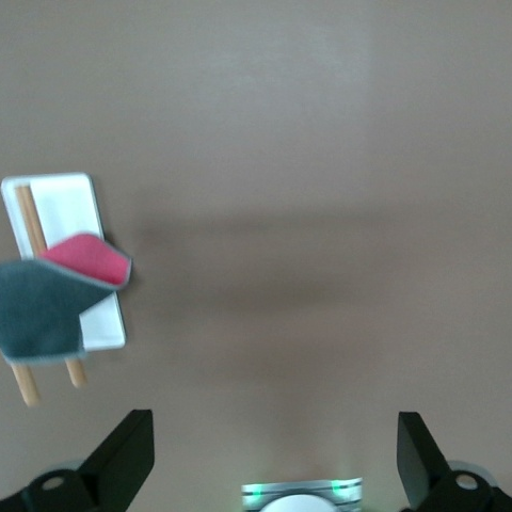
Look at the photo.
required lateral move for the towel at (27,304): Left
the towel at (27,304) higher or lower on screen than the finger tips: Higher
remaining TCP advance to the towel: 26 cm
